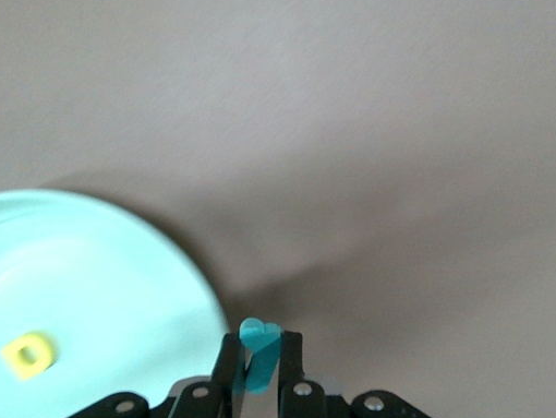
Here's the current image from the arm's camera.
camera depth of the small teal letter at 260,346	15.1 centimeters
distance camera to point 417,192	23.4 centimeters
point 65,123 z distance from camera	23.1 centimeters
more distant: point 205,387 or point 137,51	Point 137,51
